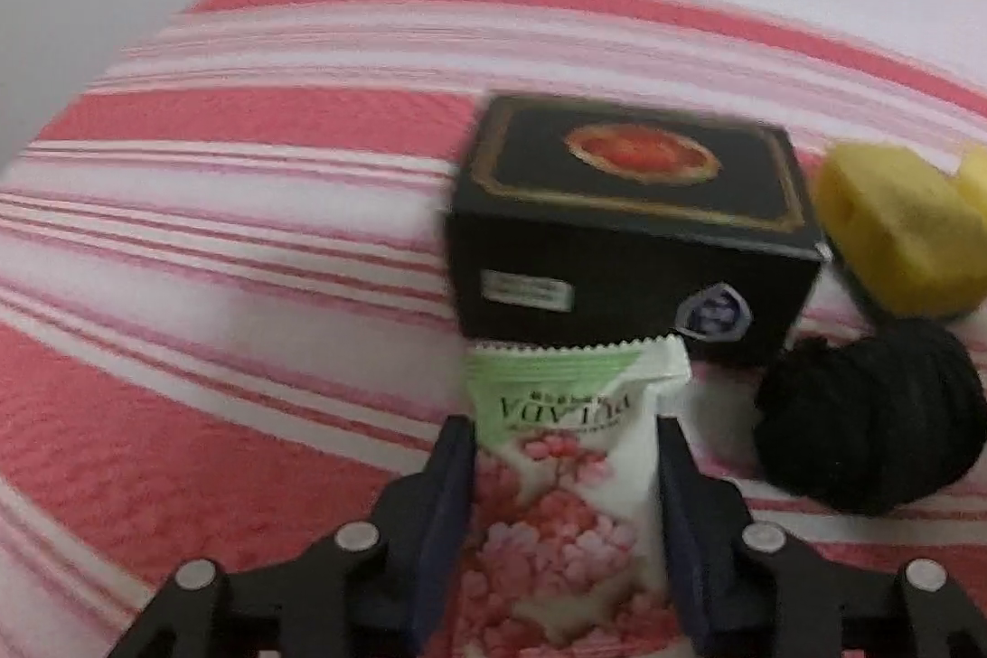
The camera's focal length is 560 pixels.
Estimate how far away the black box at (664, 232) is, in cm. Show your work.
Physical size ~ 8.8 cm
Edges: (450, 210), (826, 250)
Size in pixels = sqrt((826 - 450)**2 + (250 - 210)**2) = 378 px
Depth = focal length * physical size / size in pixels = 560 * 8.8 / 378 = 13.0 cm
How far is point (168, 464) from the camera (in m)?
0.122
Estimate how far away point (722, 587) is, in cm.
7.1
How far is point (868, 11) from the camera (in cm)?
39.0
